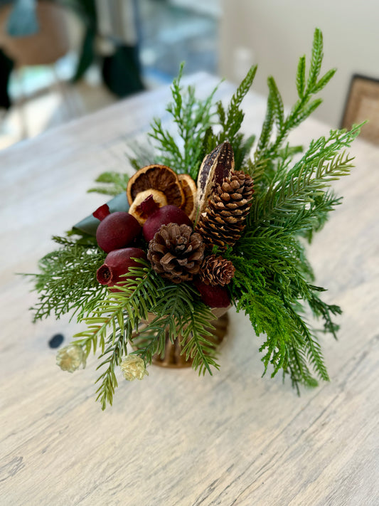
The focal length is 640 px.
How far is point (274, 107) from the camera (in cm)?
71.9
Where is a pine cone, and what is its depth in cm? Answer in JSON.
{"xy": [227, 211], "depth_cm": 61.0}
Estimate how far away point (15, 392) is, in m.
0.753
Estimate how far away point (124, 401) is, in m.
0.743
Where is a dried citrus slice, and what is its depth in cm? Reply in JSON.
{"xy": [156, 183], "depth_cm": 67.4}
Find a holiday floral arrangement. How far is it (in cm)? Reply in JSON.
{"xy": [203, 240], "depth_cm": 64.1}
